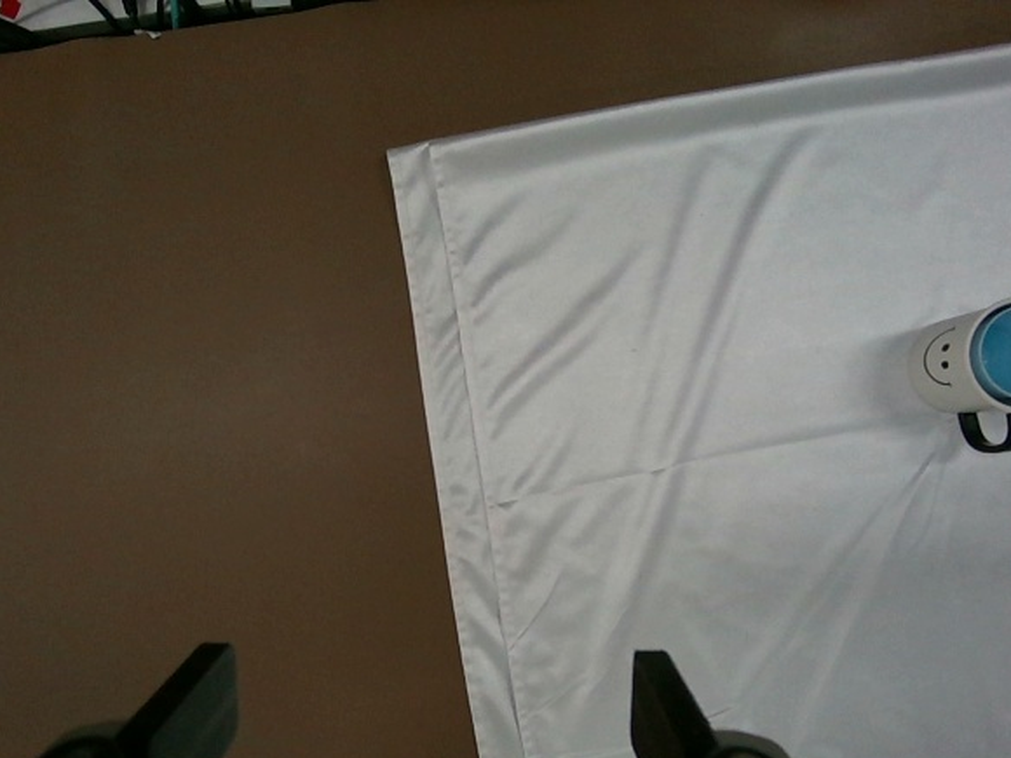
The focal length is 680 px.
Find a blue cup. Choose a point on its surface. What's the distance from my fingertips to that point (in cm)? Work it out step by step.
Where the fingertips would meet: at (435, 681), depth ≈ 16.4 cm
Blue cup: at (1001, 340), depth ≈ 53.9 cm
Ahead = object depth − fingertip depth = 53.9 − 16.4 = 37.5 cm
Right of the fingertips ≈ 43.2 cm
Down from the fingertips ≈ -13.1 cm
Straight-line distance = √(ahead² + right² + down²) = √(37.5² + 43.2² + (-13.1)²) = 58.7 cm
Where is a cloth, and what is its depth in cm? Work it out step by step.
Location: (671, 297)
Opposite edges: (441, 510), (959, 435)
Size in the image = √((959 − 441)² + (510 − 435)²) = 523 px
Actual size ≈ 48.8 cm
Depth = focal length × actual size / size in the image = 680 × 48.8 / 523 = 63.4 cm
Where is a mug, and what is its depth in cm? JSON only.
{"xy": [970, 361], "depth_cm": 54.3}
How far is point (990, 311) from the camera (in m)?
0.544
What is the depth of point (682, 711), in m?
0.122
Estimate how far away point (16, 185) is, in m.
0.659
